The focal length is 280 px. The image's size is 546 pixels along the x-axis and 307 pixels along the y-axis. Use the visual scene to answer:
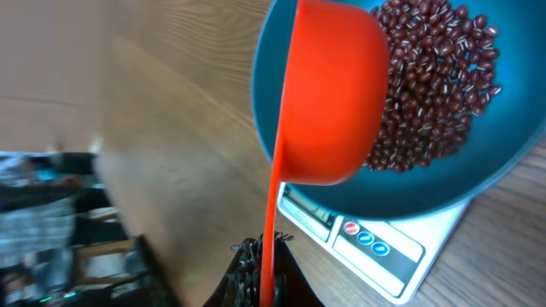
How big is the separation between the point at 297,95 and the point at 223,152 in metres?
0.32

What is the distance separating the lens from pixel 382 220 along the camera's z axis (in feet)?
0.46

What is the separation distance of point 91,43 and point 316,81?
85.3 cm

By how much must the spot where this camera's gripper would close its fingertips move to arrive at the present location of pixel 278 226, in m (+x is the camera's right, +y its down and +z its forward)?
(0.009, 0.053, 0.233)

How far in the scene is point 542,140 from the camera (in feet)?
0.57

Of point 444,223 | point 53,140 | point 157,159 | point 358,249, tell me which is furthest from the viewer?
point 53,140

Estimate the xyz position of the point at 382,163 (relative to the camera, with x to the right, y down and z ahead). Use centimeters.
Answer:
(7.9, 0.8, 19.5)

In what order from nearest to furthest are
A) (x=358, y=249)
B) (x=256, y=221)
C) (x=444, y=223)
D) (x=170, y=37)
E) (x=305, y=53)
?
1. (x=305, y=53)
2. (x=444, y=223)
3. (x=358, y=249)
4. (x=256, y=221)
5. (x=170, y=37)

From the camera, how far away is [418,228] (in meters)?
0.20

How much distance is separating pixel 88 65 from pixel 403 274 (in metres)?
0.88

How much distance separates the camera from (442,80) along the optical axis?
0.543ft

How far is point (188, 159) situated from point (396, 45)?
37.5 centimetres

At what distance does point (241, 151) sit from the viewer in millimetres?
375

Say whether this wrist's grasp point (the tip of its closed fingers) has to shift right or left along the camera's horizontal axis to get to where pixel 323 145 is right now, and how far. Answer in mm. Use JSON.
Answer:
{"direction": "right", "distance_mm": 19}

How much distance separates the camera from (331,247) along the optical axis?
0.26 metres

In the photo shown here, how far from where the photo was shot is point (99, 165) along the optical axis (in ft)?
2.80

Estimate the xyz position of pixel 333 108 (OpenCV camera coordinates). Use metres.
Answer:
(0.021, -0.015, 0.093)

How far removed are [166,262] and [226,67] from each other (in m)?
0.39

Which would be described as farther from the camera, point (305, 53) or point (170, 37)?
point (170, 37)

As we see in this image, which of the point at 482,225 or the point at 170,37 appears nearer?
the point at 482,225

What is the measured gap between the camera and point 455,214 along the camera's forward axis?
18.6cm

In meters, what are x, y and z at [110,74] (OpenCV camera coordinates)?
(-0.449, -0.217, 0.770)

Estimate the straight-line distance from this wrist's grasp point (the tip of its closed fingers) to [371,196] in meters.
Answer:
0.10

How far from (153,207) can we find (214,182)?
23.5 cm

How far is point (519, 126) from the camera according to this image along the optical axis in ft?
0.44

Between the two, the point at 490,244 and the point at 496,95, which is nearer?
the point at 496,95

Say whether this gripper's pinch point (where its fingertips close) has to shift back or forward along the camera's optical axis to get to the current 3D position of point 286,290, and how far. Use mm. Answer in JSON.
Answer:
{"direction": "back", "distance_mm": 34}
